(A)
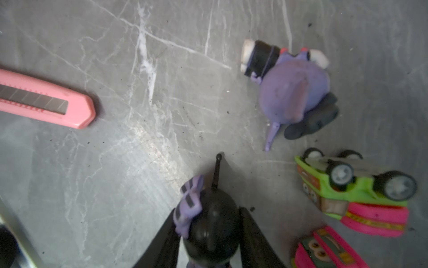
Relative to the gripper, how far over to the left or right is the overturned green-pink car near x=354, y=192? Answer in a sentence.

The arm's lateral step to align the jaws with the overturned green-pink car near x=354, y=192 is 0.073 m to the right.

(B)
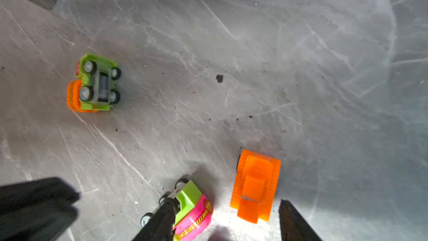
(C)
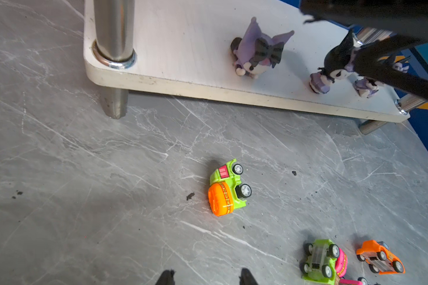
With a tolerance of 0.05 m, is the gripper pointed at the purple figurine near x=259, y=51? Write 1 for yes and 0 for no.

0

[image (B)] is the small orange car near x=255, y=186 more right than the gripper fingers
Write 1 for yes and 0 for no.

1

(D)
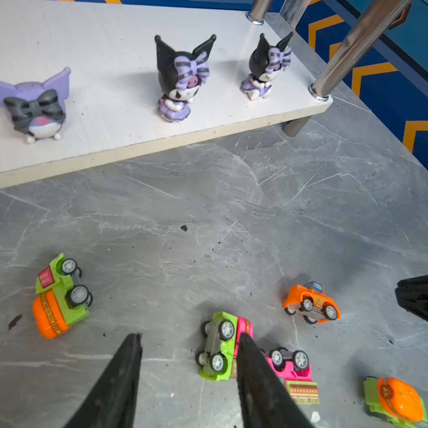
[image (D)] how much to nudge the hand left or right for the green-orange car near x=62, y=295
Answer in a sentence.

The lateral move that lines the hand up with the green-orange car near x=62, y=295 is 0.090 m to the left.

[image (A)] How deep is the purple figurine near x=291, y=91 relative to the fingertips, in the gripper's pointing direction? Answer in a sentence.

Moving straight along its axis, the tool tip reaches the level of the purple figurine near x=291, y=91 after 0.007 m.

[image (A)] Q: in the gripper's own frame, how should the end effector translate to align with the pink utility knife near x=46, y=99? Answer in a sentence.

You point straight at the pink utility knife near x=46, y=99 after moving 0.121 m to the left and 0.056 m up.

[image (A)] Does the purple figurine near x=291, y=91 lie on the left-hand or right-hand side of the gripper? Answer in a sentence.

Relative to the end effector, the purple figurine near x=291, y=91 falls on the right.

